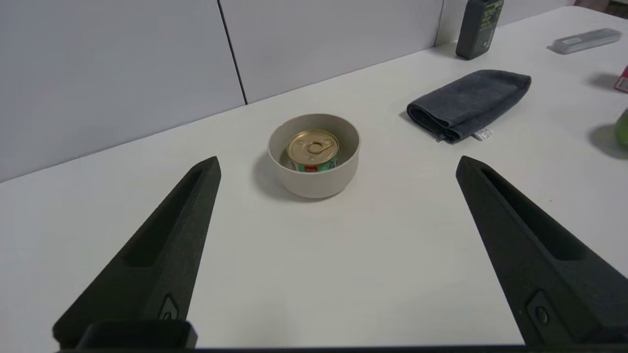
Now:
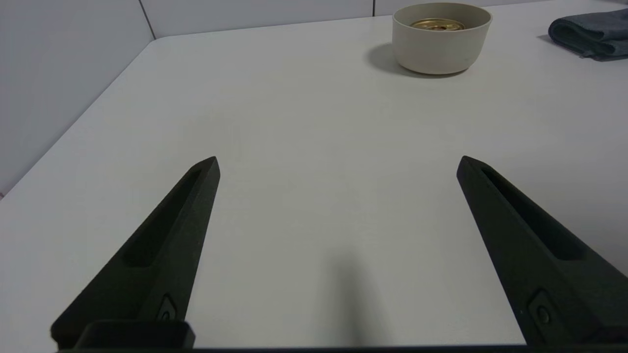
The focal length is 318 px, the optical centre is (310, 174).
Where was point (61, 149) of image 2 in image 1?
out of view
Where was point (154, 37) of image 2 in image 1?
out of view
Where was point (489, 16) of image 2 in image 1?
[358, 138]
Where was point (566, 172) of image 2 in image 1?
[454, 309]
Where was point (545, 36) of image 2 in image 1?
[406, 114]
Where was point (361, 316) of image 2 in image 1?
out of view
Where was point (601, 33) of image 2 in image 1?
[447, 123]
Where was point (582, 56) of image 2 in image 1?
[437, 139]
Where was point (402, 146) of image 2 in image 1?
[315, 316]
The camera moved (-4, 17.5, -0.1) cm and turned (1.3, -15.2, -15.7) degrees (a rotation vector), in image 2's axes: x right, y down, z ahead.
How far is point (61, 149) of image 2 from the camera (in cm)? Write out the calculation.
In image 1: out of view, so can't triangulate
Estimated depth ≈ 33.6 cm
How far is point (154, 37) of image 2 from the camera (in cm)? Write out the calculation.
In image 1: out of view, so can't triangulate
Estimated depth ≈ 59.0 cm
